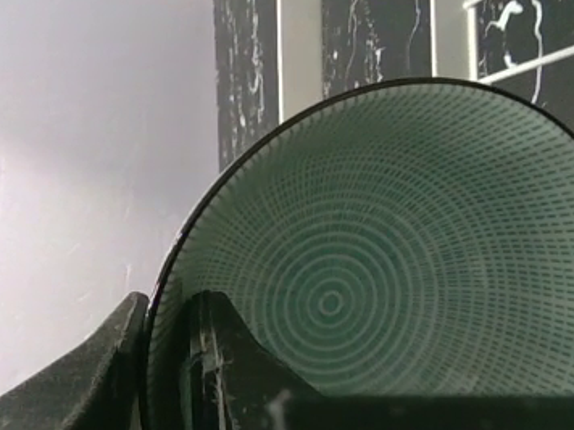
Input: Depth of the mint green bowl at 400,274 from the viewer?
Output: 17.3 cm
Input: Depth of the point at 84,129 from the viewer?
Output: 91.5 cm
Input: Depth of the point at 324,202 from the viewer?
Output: 16.2 cm
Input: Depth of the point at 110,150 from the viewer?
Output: 92.6 cm
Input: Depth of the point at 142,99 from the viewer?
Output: 93.8 cm
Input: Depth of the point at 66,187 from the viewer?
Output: 91.0 cm
